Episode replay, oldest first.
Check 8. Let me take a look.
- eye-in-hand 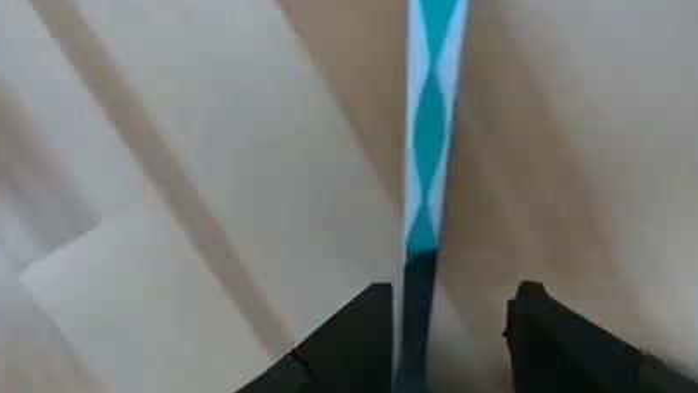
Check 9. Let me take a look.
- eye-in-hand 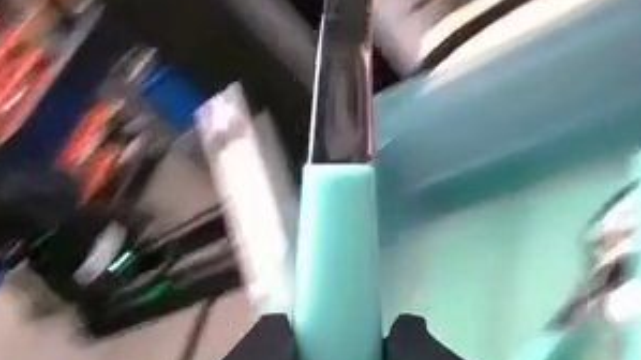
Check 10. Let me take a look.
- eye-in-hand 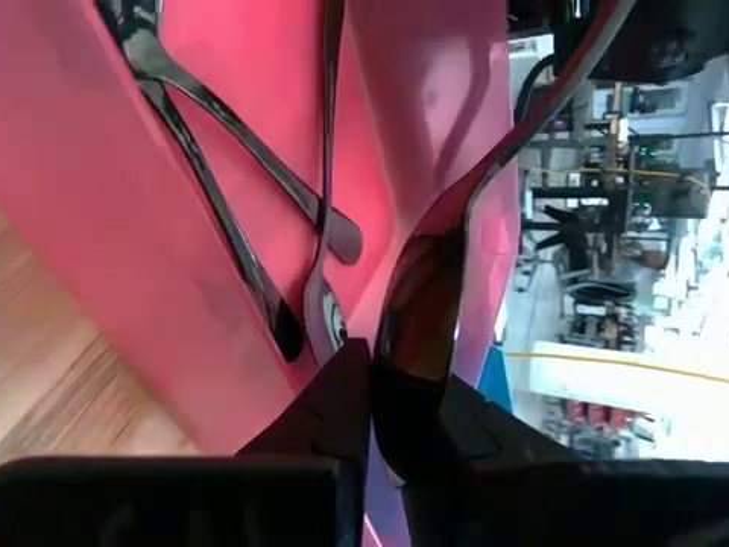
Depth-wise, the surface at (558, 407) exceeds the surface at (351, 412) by 4092 mm.
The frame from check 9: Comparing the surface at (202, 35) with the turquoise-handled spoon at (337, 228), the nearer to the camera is the turquoise-handled spoon at (337, 228).
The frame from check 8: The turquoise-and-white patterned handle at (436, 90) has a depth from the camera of 104 mm.
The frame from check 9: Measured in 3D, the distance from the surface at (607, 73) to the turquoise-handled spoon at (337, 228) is 175 mm.
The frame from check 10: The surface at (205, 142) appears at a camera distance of 146 mm.
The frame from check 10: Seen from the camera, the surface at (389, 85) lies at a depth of 236 mm.
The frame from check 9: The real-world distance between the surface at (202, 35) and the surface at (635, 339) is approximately 189 mm.
